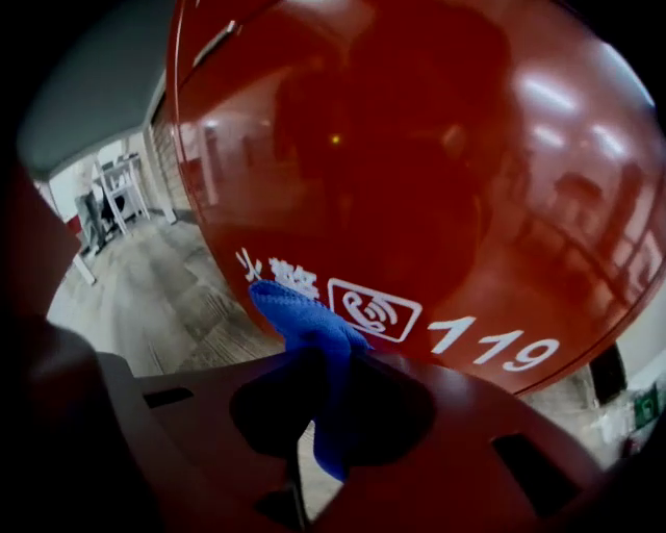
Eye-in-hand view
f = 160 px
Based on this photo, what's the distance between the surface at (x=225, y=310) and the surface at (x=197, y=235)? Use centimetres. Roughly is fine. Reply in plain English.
It comes to 55 centimetres.
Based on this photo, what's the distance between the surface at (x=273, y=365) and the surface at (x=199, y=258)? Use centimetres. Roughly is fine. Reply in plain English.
It comes to 57 centimetres.
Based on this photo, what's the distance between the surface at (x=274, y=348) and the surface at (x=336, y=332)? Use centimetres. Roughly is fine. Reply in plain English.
It comes to 19 centimetres.
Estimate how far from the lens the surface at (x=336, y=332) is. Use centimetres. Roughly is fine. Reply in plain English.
Its depth is about 9 centimetres.
